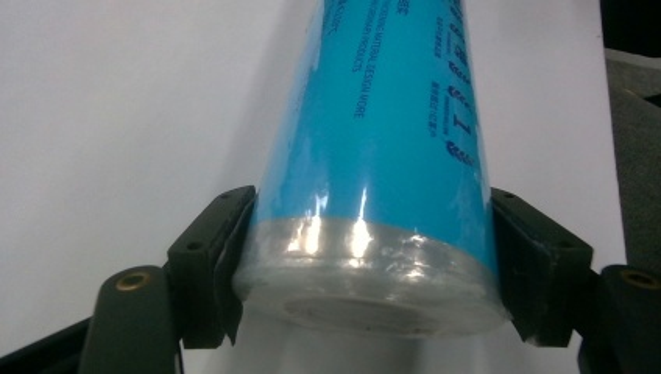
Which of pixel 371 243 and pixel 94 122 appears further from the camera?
pixel 94 122

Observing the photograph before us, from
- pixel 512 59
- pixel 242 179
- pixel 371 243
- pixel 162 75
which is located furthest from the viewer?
pixel 512 59

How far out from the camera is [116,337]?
0.048 m

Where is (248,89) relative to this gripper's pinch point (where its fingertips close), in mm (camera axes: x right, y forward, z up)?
(-47, 42, 52)

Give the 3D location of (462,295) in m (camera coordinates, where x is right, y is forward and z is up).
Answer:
(0.021, 0.054, -0.017)

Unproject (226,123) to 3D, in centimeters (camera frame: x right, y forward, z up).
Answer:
(-4.4, 14.4, 2.7)

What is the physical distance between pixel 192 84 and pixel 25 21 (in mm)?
98

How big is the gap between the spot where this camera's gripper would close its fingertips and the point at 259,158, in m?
0.048

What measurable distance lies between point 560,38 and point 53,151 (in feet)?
0.847

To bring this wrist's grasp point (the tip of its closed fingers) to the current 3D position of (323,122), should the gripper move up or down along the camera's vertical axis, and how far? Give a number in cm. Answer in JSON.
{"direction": "up", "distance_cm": 2.0}

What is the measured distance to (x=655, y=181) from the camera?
23.6 centimetres

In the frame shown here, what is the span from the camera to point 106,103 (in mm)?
146

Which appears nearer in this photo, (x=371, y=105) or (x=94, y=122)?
(x=371, y=105)

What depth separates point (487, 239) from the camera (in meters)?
0.064

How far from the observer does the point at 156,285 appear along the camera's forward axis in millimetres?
60

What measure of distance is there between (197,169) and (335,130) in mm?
85

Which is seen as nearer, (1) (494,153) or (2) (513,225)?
(2) (513,225)

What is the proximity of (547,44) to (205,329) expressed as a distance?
219mm

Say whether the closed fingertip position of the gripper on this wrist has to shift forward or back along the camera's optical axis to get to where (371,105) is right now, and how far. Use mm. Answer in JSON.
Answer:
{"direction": "back", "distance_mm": 48}

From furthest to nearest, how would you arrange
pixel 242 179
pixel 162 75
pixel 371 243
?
pixel 162 75, pixel 242 179, pixel 371 243

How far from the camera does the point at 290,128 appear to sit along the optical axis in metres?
0.073

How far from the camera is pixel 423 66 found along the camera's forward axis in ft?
0.236

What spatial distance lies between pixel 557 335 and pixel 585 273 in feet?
0.046

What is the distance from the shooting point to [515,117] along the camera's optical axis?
157 millimetres

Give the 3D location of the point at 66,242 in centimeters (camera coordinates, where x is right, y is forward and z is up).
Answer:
(-8.9, 11.3, -1.9)

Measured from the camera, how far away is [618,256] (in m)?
0.118

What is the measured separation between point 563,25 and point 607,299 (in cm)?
20.4
